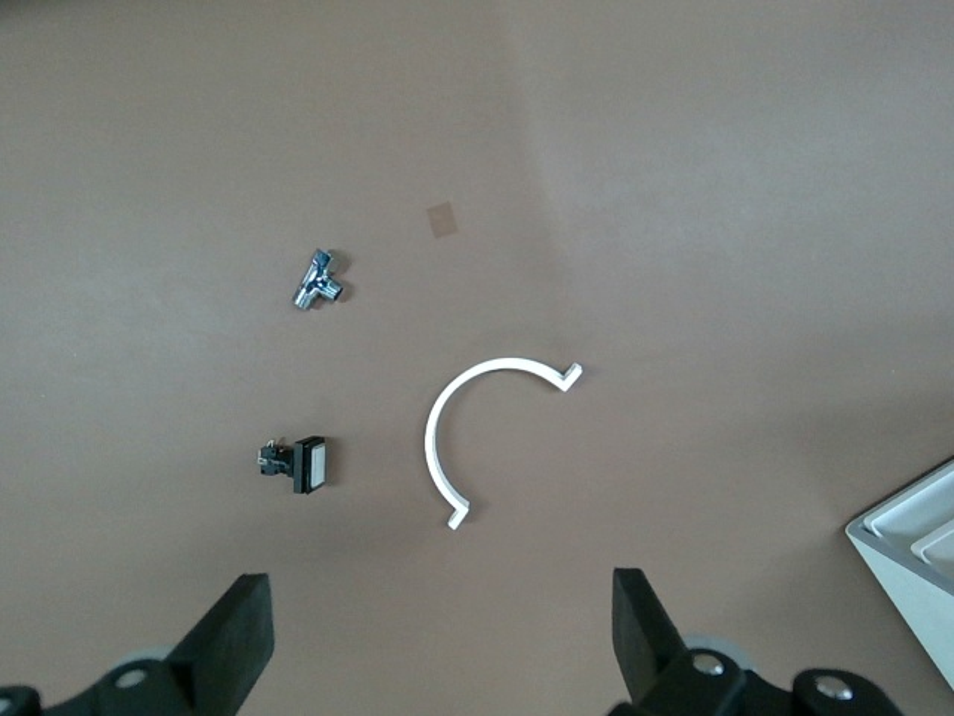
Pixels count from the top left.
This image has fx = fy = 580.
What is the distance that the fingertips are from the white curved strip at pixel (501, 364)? 39.5cm.
